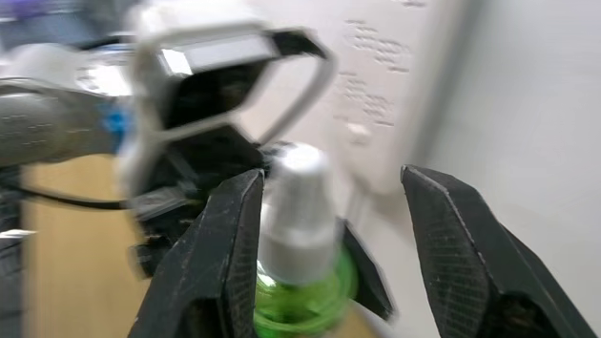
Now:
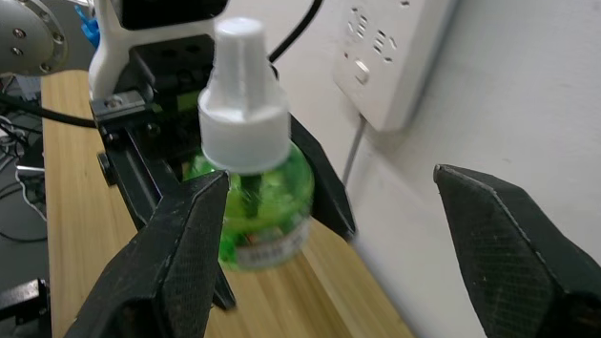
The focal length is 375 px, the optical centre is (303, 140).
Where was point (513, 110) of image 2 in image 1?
[518, 165]
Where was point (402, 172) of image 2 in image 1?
[406, 232]
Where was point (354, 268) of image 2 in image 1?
[363, 337]
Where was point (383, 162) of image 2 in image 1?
[385, 222]
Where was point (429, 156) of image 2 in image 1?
hidden
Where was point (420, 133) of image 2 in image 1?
hidden
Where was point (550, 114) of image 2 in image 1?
[557, 167]
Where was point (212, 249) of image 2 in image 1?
on the gripper
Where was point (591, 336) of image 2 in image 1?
on the gripper
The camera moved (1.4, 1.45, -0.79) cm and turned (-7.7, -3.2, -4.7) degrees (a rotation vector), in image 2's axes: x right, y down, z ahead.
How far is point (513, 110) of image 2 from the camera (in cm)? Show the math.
Same point in image 1: (518, 165)
Lens distortion: small
Without the rotation = (518, 165) rotated by (7.7, 3.2, 4.7) degrees = (545, 134)
Parallax in x = 545 - 513 = 32 px
Pixels from centre = 545 - 303 = 242 px
Depth = (focal length · move right - pixels from centre · move ahead) / parallax = (375 · 1.4 - 242 · (-0.79)) / 32 = (525 - (-191.18)) / 32 = 716.18 / 32 = 22.4 cm
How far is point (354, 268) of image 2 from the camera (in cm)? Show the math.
Same point in image 1: (363, 337)
Lens distortion: small
Without the rotation = (363, 337) rotated by (7.7, 3.2, 4.7) degrees = (367, 283)
Parallax in y = 283 - 268 = 15 px
Pixels from centre = 283 - 140 = 143 px
Depth = (focal length · move down - pixels from centre · move ahead) / parallax = (375 · 1.45 - 143 · (-0.79)) / 15 = (543.75 - (-112.97)) / 15 = 656.72 / 15 = 43.8 cm
